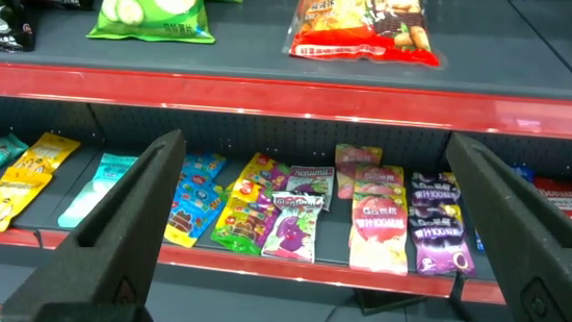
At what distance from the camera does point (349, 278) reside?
648 millimetres

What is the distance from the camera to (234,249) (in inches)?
25.87

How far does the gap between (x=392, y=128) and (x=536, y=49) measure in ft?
1.170

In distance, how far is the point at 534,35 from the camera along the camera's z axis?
453mm

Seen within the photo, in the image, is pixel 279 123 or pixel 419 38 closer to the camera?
pixel 419 38

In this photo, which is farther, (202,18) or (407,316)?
(407,316)

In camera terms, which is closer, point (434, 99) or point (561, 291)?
point (561, 291)

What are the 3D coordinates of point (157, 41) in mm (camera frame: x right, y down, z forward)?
(-165, -155, 446)

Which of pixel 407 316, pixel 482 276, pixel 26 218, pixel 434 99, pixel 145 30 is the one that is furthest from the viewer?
pixel 407 316

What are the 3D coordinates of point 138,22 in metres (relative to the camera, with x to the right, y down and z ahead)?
(-0.181, -0.172, 0.426)

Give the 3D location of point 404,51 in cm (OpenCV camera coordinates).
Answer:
(14.0, -12.8, 39.5)

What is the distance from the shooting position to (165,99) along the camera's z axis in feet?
1.295

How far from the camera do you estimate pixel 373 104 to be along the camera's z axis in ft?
1.207

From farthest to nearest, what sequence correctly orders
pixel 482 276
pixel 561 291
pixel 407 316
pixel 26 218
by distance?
pixel 407 316, pixel 26 218, pixel 482 276, pixel 561 291

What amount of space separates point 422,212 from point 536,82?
399 mm

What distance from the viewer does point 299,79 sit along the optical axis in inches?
14.64

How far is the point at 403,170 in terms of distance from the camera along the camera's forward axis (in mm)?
802

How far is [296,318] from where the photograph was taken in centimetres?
94.6

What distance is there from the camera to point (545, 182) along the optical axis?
76.8 centimetres

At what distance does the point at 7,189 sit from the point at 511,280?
101.7 centimetres

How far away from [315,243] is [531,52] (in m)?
0.469

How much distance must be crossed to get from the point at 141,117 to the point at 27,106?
0.315 m

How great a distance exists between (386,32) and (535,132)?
19.5 cm
